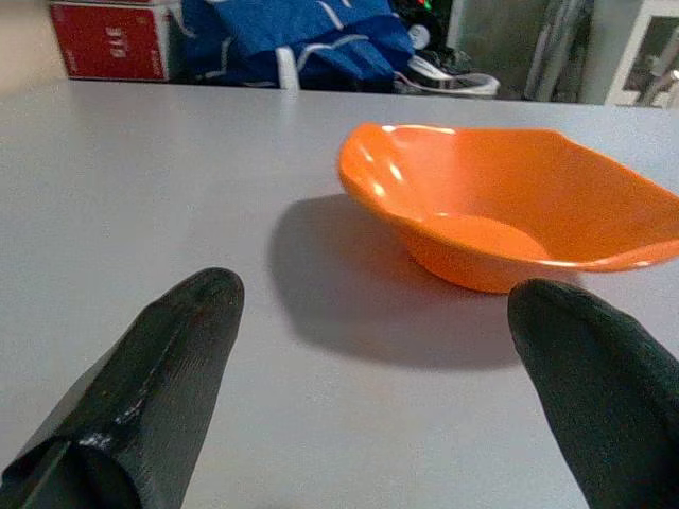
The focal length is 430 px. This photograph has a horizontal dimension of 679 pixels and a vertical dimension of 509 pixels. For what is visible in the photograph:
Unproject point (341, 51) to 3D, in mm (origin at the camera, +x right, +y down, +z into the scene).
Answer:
(-7, -323, 690)

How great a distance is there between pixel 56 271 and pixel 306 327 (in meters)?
0.15

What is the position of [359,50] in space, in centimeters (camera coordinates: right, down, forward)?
(2.2, -33.0, 70.1)

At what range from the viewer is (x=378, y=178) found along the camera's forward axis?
292mm

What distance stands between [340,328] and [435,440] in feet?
0.24

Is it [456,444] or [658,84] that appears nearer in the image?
[456,444]

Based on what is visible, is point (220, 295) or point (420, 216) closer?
point (220, 295)

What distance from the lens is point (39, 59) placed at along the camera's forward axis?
621 mm

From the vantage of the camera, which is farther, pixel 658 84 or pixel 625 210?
pixel 658 84

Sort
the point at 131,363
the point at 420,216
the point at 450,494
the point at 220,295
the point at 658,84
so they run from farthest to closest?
the point at 658,84 > the point at 420,216 > the point at 450,494 > the point at 220,295 > the point at 131,363

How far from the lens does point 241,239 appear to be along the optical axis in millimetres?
289

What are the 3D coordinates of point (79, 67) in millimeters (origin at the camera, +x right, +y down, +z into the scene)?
(-419, -294, 677)

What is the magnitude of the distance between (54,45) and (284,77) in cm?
35.0

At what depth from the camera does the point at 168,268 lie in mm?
257

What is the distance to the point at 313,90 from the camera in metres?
0.70

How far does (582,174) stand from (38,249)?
358 mm

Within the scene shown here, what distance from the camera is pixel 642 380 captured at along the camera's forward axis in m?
0.06

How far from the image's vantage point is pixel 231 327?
0.318 ft

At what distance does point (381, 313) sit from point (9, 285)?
203 mm

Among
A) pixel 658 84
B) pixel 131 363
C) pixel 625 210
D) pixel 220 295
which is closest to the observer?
pixel 131 363

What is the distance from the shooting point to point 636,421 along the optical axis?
0.06 metres

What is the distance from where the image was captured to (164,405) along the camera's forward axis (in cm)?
6.5

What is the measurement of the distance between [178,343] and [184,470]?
22 mm
